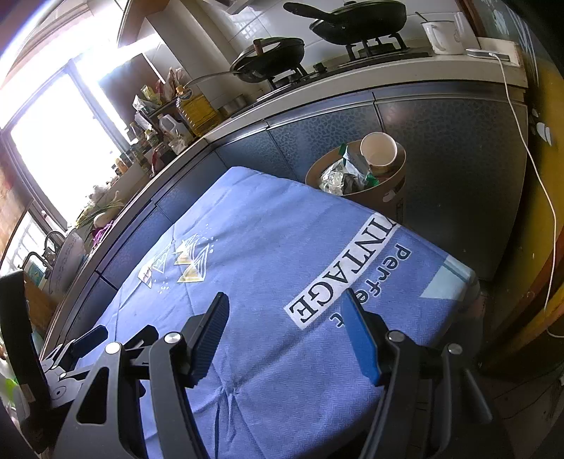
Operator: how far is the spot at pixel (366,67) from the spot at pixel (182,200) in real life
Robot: Approximately 83.2cm
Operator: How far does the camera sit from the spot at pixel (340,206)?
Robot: Approximately 26.8cm
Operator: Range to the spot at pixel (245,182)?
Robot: Approximately 45.8cm
